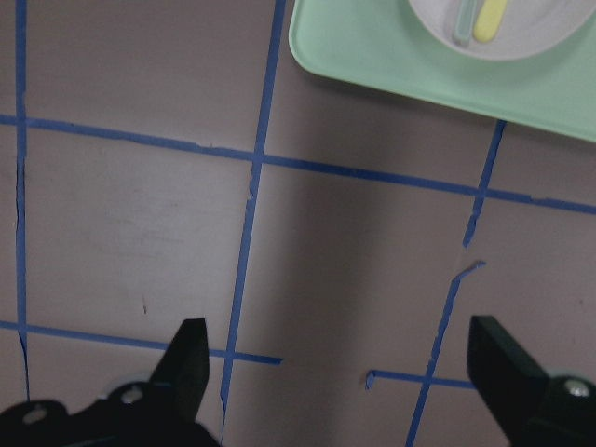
Pixel [383, 298] further away than pixel [241, 14]? -> Yes
Need the farther of pixel [568, 342] and pixel [158, 428] from the camera. Answer in a sentence. -> Pixel [568, 342] is farther.
Please tell me the depth of pixel [138, 252] as seen from the camera. Answer in cm. Tell me briefly. -> 47.5 cm or so.
How far away from the viewer does pixel [219, 399] sit? Answer in cm. Tell me briefly. -> Maybe 54.2 cm.
What's the range from the camera to pixel [136, 160]? Answer in cm. Tell me briefly. -> Depth: 44.1 cm.
How far does pixel [383, 298] sit from pixel [241, 14]? Answer in cm. Tell me briefly. -> Around 32.7 cm, point to point.
